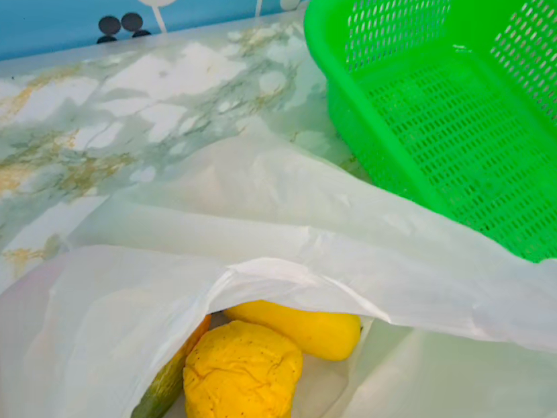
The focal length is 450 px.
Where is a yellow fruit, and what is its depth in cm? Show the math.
Pixel: (242, 373)
Endpoints: (184, 373), (292, 400)
Apparent size = sqrt((292 - 184)**2 + (400 - 373)**2) = 111 px
Physical size ~ 6.5 cm
Distance from the camera = focal length * physical size / apparent size = 450 * 6.5 / 111 = 26.4 cm
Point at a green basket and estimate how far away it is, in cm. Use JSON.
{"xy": [502, 113], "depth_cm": 46.6}
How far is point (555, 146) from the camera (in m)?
0.458
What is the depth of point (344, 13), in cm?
37.9
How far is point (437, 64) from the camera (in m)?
0.480
